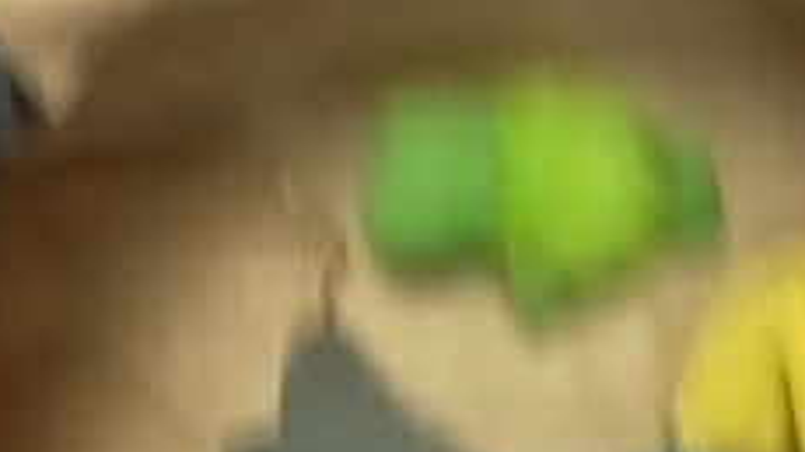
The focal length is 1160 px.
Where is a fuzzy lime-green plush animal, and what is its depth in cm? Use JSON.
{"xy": [537, 173], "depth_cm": 23.0}
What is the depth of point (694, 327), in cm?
25.4
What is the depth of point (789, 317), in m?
0.218
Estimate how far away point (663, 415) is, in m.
0.253
